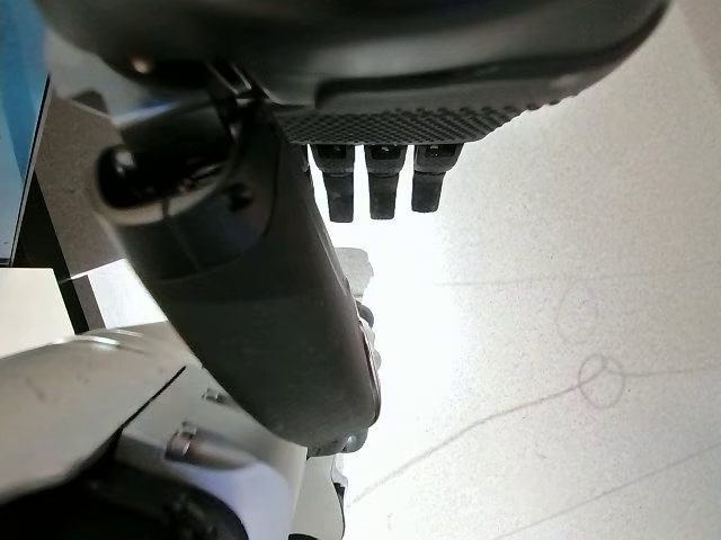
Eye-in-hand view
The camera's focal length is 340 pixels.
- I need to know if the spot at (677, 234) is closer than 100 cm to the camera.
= yes
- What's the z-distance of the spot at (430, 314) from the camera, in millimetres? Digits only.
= 621
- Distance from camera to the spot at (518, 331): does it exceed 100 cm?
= no
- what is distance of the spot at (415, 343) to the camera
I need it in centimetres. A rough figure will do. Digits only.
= 62
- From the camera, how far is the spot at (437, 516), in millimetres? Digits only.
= 628
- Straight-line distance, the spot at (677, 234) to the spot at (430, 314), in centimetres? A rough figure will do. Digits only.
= 46
